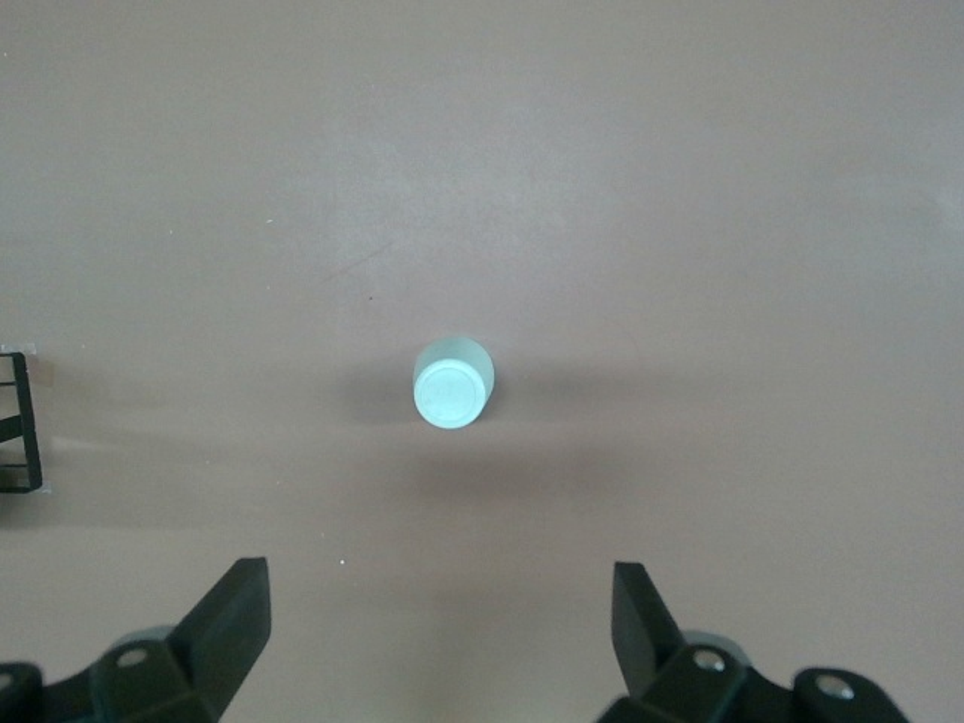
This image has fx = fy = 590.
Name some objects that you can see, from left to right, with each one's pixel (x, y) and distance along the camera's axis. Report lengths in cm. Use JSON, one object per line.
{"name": "black frame", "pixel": [23, 425], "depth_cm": 53.2}
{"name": "light blue cup", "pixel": [452, 378], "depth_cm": 45.1}

